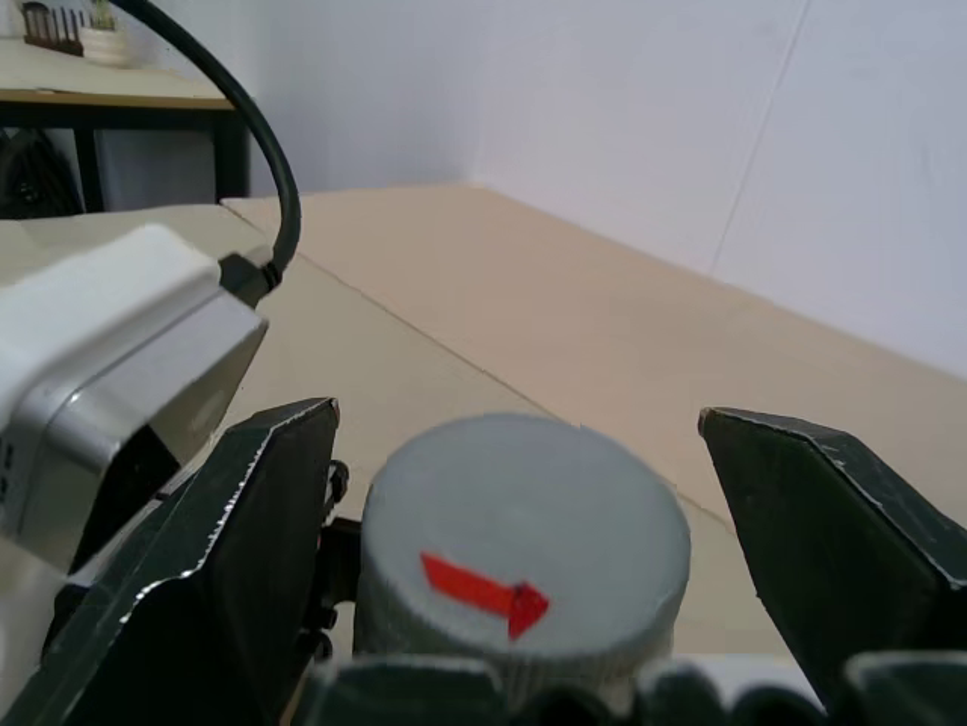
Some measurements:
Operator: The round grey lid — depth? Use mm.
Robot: Close to 88 mm.
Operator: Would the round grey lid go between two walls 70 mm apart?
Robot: yes
